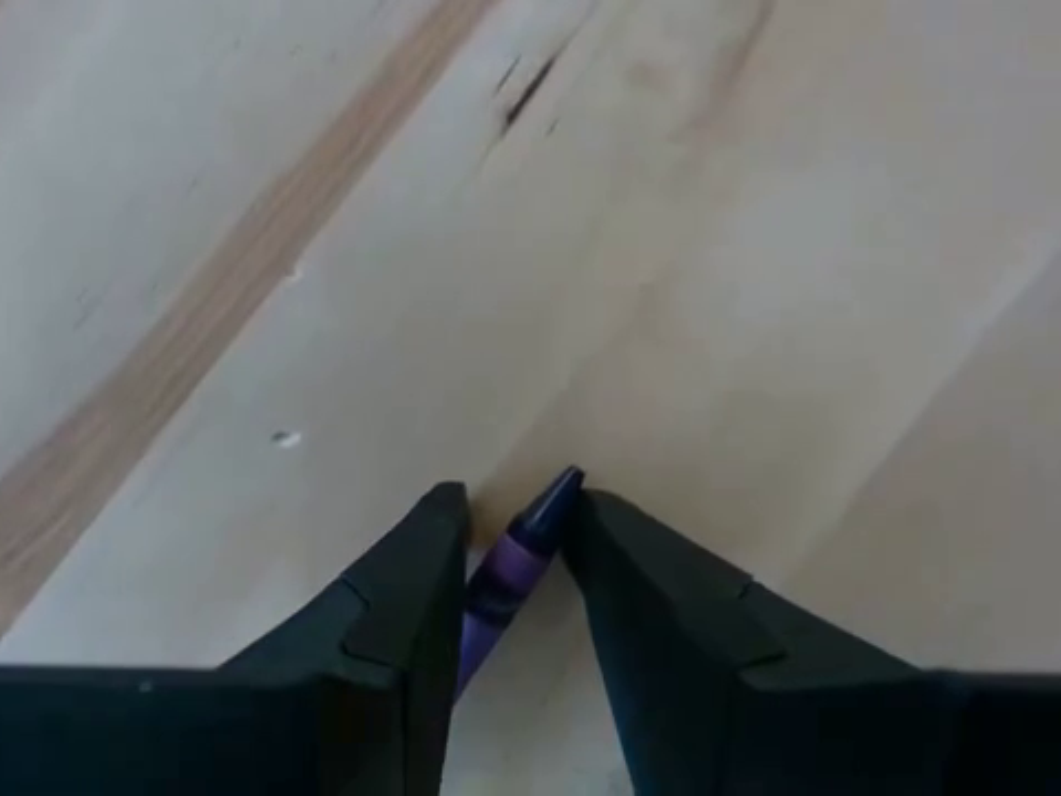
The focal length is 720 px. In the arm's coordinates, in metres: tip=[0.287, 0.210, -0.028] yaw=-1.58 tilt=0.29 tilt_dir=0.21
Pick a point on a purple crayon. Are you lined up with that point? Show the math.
Purple crayon: pixel (507, 580)
Where the gripper would land: (532, 528)
Gap right in the picture ≈ -0.003 m
Gap up in the picture ≈ -0.002 m
Picture right, in the arm's axes = (cos(yaw), sin(yaw)) = (cos(-1.58), sin(-1.58)) = (-0.009, -1.000)
Picture up, in the arm's axes = (-sin(yaw), cos(yaw)) = (1.000, -0.009)
Move = gap right × picture right + gap up × picture up = -0.003 × (-0.009, -1.000) + (-0.002) × (1.000, -0.009) = (-0.002, 0.003) m
New position = tip + move = (0.287, 0.210) + (-0.002, 0.003) = (0.285, 0.213) m
Distance to move = √((-0.002)² + 0.003²) = 0.004 m
Lined up (within 0.02 m)? 0.004 < 0.02, so yes
